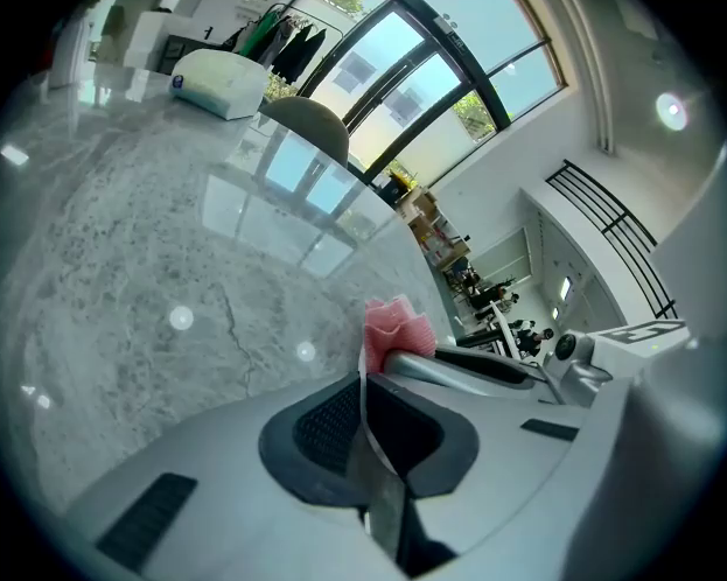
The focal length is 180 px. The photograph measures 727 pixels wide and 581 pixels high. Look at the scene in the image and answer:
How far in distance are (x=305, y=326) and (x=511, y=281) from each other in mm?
6398

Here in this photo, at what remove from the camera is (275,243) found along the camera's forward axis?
0.125 metres

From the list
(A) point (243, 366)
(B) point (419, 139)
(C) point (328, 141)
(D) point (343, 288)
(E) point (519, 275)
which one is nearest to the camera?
(A) point (243, 366)

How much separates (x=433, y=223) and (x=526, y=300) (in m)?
4.284

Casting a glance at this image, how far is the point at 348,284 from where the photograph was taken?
159 millimetres

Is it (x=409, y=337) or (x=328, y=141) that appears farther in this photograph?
(x=328, y=141)

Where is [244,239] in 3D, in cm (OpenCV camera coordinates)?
(-8.3, -3.5, 10.7)

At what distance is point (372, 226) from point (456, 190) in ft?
11.368

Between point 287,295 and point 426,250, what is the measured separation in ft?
10.622

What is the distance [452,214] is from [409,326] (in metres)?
3.831

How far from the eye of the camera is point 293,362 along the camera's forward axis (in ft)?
0.300

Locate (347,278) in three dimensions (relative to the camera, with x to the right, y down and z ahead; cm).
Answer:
(-1.5, -1.1, 16.2)

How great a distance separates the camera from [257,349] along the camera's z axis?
3.22 inches

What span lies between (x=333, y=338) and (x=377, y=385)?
0.044 m

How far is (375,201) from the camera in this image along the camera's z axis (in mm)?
356

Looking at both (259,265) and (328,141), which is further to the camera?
(328,141)

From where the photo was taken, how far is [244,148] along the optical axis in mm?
149

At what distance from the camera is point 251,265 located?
0.102 m

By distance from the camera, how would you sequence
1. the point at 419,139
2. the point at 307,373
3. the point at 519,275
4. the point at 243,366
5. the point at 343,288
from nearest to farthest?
the point at 243,366
the point at 307,373
the point at 343,288
the point at 419,139
the point at 519,275

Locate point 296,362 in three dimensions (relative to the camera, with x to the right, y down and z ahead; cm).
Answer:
(-3.8, 4.1, 9.3)

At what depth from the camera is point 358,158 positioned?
101.14 inches

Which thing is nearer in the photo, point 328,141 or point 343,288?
point 343,288

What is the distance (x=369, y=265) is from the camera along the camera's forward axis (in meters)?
0.201
